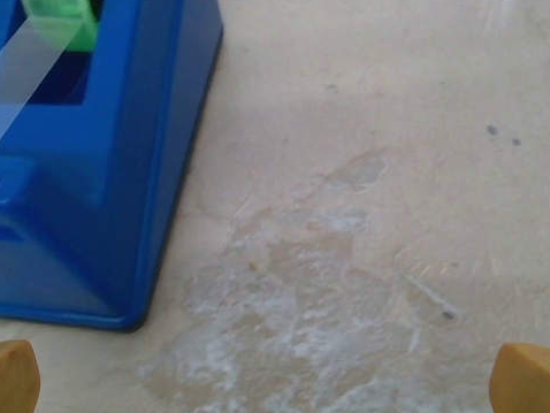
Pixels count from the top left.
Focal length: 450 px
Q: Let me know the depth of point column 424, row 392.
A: About 5.1 inches
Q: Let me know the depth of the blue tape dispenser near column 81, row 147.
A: About 4.8 inches
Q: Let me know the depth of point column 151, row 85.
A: About 5.5 inches
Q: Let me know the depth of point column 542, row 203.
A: About 6.3 inches
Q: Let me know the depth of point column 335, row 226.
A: About 6.3 inches
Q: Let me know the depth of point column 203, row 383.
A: About 5.3 inches
